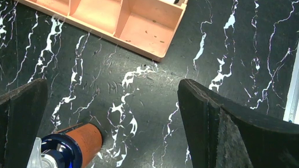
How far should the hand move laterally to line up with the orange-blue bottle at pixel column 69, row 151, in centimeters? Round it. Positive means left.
+5
